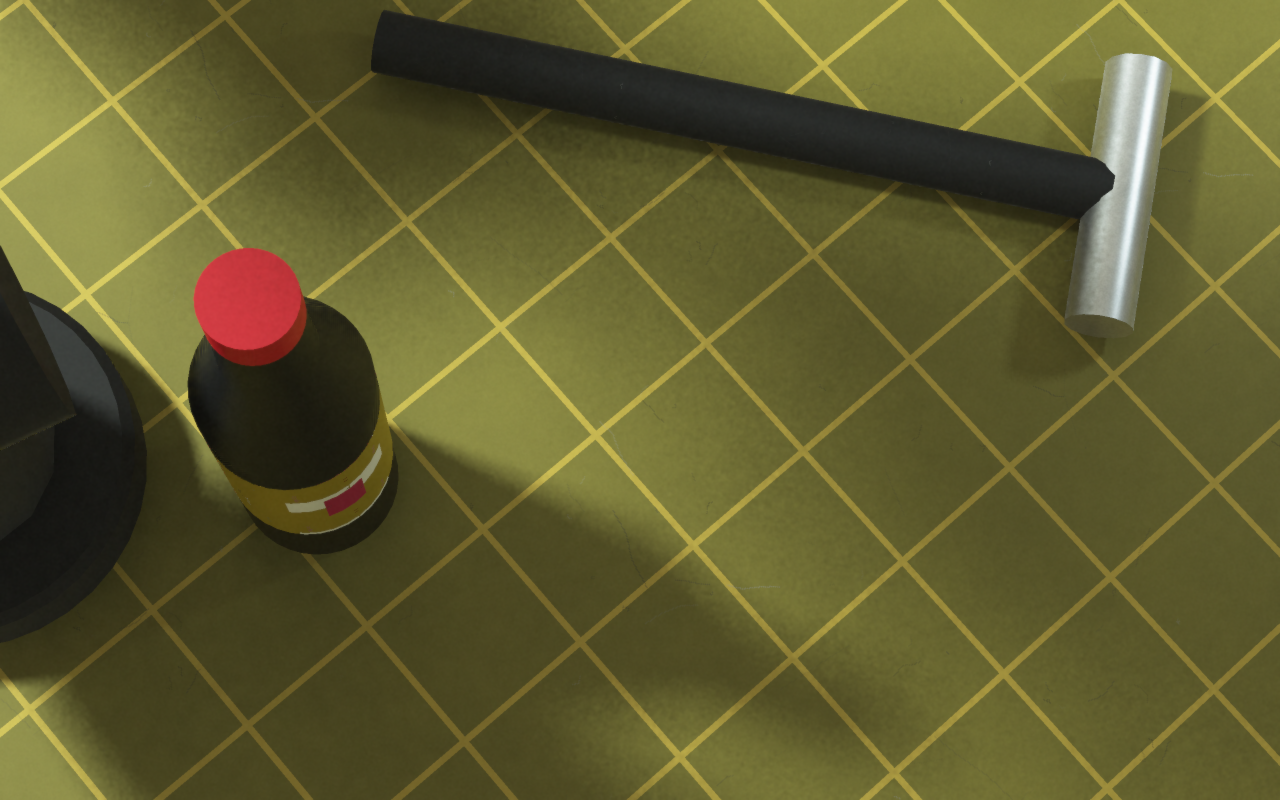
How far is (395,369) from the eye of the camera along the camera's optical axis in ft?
2.854

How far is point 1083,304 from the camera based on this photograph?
0.866 m

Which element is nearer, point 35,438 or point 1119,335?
point 35,438

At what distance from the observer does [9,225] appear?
2.877ft

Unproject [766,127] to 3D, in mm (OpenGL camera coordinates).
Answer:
(49, 106, -877)

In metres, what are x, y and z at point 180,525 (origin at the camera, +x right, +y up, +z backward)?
(-0.173, -0.047, -0.851)

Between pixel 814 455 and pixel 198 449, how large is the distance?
0.773 ft

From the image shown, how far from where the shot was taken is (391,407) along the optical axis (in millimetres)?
866

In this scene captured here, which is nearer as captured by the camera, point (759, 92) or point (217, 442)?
point (217, 442)

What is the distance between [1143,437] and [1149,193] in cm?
9.5

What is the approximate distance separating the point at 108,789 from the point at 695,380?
268mm

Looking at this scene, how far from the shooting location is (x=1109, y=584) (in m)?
0.863

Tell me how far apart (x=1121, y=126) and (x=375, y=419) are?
330 mm

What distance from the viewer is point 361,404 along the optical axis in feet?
2.353

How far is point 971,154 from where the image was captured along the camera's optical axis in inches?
34.52

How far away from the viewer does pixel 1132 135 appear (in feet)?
2.891

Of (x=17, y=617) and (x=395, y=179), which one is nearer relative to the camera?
(x=17, y=617)
